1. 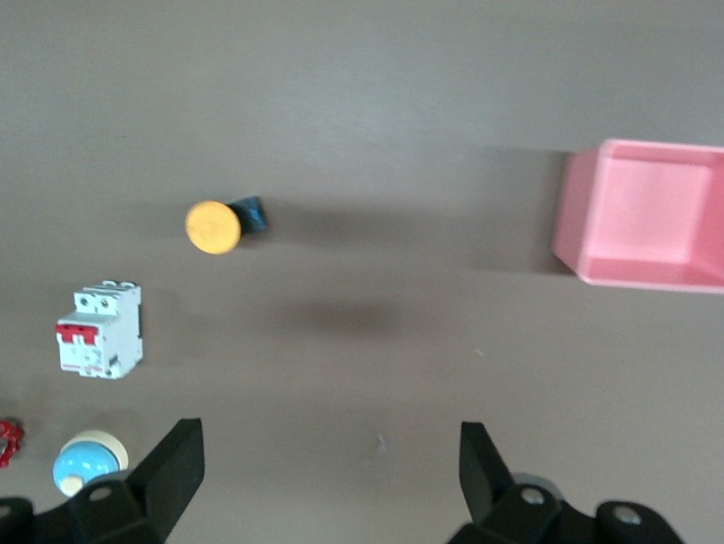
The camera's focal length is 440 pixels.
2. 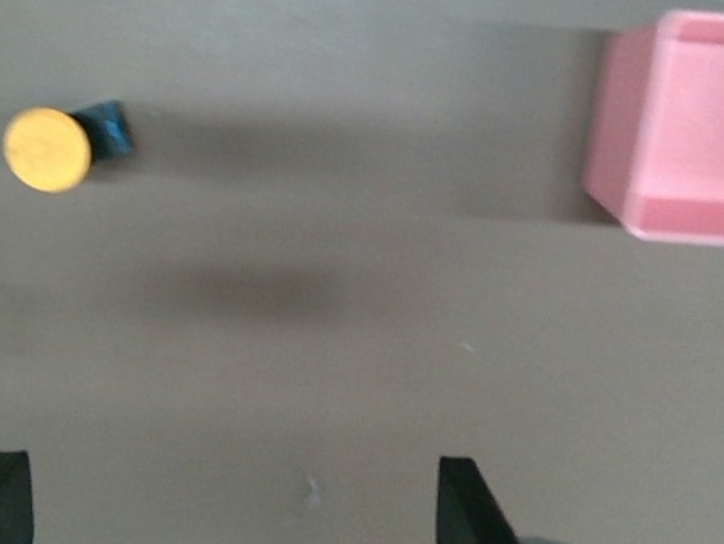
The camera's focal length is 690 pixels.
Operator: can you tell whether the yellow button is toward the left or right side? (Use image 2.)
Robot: left
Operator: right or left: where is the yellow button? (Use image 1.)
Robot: left
